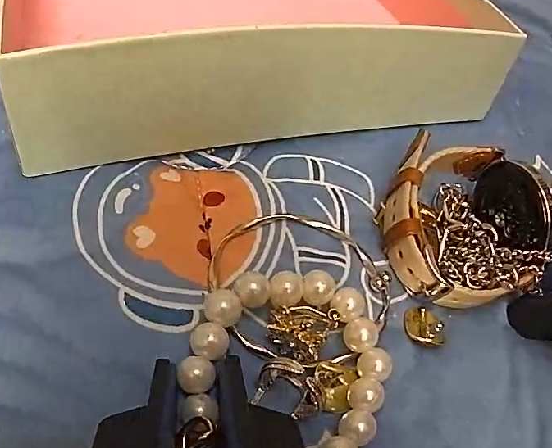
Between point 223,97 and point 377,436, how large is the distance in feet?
0.365

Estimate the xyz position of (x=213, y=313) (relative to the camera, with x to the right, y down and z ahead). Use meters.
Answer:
(-0.016, 0.024, 0.131)

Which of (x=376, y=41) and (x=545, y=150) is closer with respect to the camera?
(x=376, y=41)

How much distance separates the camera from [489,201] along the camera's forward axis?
6.76 inches

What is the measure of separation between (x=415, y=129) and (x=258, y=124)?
0.073 m

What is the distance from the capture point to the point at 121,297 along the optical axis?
0.431ft

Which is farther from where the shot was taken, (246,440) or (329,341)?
(329,341)

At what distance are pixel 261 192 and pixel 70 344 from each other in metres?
0.080

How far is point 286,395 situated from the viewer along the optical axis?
126 millimetres

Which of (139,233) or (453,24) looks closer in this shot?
(139,233)

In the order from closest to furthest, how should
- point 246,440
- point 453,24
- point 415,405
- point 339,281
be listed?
point 246,440, point 415,405, point 339,281, point 453,24

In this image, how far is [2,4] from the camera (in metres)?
0.130

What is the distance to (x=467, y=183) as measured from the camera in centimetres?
19.1

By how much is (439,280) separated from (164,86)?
0.101 meters

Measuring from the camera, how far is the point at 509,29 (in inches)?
7.49

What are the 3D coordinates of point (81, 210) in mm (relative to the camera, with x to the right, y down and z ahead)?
(-59, -5, 147)

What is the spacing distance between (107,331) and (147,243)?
1.23 inches

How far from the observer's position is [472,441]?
12.3 centimetres

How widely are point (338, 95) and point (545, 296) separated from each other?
100 mm

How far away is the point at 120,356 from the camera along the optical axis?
0.120 m

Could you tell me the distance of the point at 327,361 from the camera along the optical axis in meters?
0.132

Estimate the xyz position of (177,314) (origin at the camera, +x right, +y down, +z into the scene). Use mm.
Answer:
(-26, 24, 133)

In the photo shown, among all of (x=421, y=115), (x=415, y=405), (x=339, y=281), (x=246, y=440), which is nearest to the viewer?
(x=246, y=440)
